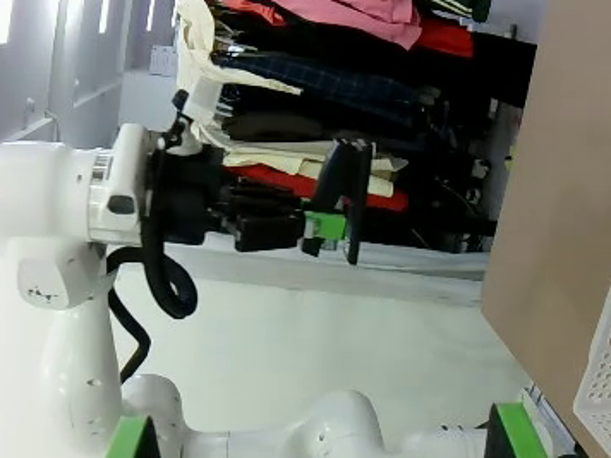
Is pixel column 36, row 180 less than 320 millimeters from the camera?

No.

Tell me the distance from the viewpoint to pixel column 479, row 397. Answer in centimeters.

Approximately 211.2 centimeters.

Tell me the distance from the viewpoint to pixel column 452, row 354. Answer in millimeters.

Approximately 2065 millimeters.

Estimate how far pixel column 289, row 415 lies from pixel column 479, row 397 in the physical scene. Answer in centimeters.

Approximately 68.2 centimeters.

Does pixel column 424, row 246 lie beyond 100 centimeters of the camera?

Yes.

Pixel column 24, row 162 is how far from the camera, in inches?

Approximately 20.1 inches.

